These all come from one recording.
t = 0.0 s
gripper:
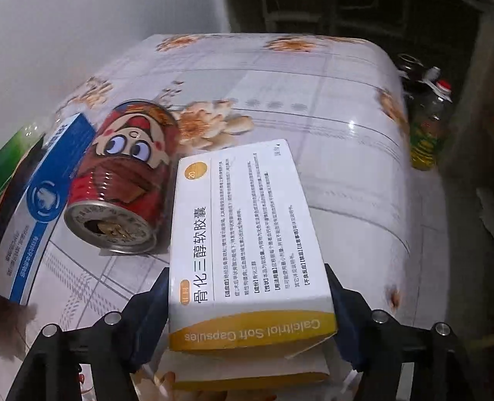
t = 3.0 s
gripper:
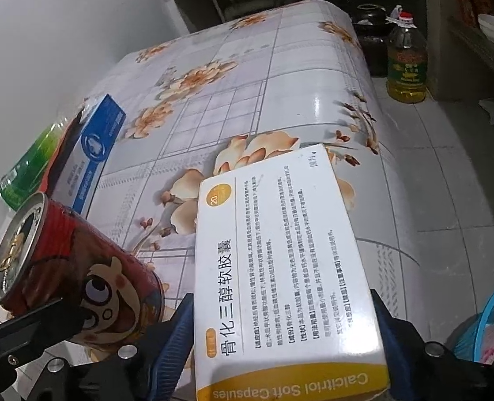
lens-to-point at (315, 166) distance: 12.6 cm
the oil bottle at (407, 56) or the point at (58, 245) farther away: the oil bottle at (407, 56)
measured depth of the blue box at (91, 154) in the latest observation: 26.9 cm
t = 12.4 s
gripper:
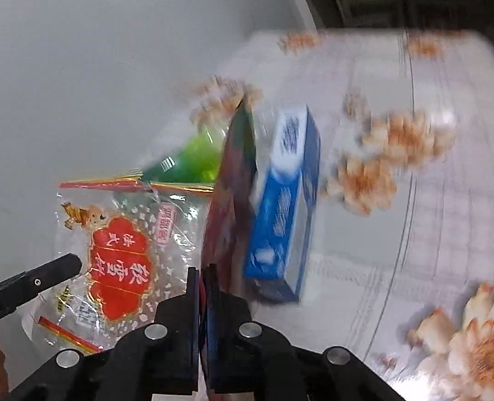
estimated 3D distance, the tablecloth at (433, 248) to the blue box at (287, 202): 13.0 cm
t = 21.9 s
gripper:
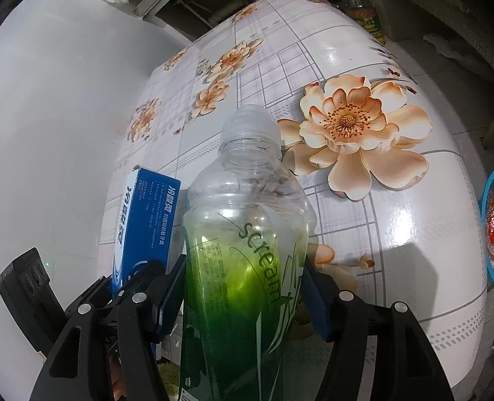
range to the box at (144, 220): 16.0 cm
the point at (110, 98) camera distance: 46.7 cm
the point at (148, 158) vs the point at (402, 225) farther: the point at (148, 158)
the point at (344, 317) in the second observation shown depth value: 7.9 cm
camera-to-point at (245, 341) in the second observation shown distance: 8.4 cm
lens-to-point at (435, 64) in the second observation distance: 69.4 cm
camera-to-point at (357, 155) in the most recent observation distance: 11.6 cm
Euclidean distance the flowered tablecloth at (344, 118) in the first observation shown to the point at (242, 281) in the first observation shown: 17.6 cm
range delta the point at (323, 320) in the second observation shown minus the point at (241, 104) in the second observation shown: -16.7 cm
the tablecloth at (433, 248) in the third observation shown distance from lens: 19.3 cm
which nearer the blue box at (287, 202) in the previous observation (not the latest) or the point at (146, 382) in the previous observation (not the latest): the point at (146, 382) in the previous observation (not the latest)
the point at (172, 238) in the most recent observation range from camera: 20.9 cm
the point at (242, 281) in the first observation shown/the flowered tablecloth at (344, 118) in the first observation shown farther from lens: the flowered tablecloth at (344, 118) in the first observation shown
